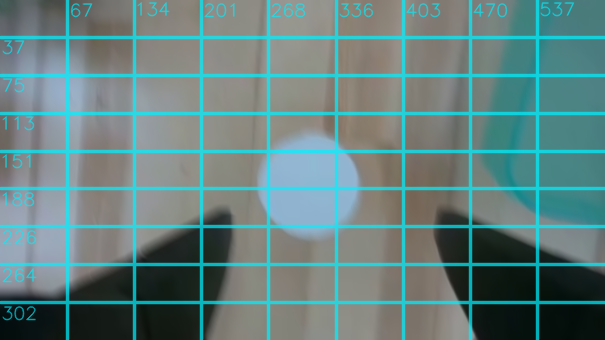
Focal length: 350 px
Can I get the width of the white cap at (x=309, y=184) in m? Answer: 0.046 meters.
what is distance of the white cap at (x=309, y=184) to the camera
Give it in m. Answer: 0.159 meters.
